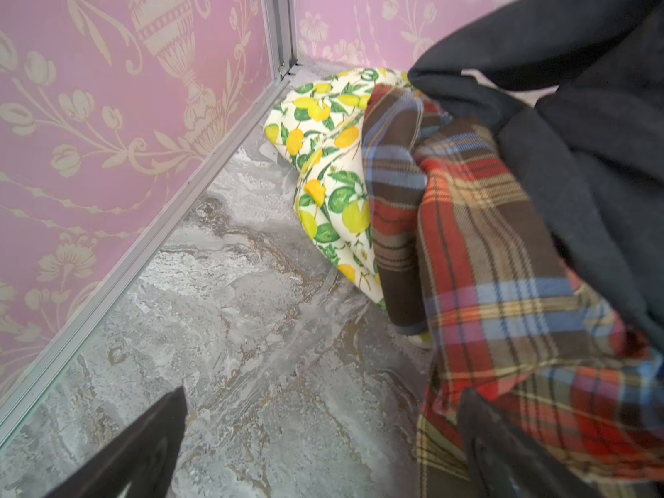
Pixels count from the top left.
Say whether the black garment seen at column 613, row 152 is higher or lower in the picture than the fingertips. higher
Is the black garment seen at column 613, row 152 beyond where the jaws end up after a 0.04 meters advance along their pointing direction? yes
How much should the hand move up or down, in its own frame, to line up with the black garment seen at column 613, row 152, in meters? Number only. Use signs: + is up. 0.061
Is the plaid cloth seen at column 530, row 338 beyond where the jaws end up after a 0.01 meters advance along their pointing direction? yes
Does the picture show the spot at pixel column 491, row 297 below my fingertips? no
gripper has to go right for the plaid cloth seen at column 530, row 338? yes
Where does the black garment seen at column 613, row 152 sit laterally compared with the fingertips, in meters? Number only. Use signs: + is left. -0.160
